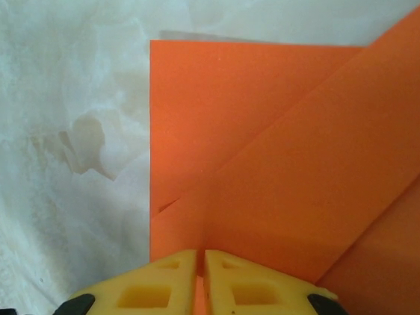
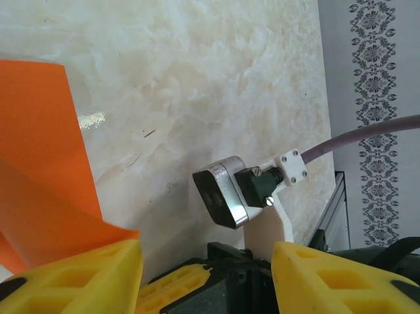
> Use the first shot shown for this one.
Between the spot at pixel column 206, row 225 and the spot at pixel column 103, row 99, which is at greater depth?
the spot at pixel column 103, row 99
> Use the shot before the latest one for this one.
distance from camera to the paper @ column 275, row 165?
about 0.072 meters
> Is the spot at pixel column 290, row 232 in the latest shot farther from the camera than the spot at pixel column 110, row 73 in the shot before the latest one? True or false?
true
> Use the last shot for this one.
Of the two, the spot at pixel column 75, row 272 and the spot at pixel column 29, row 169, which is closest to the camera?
the spot at pixel column 75, row 272
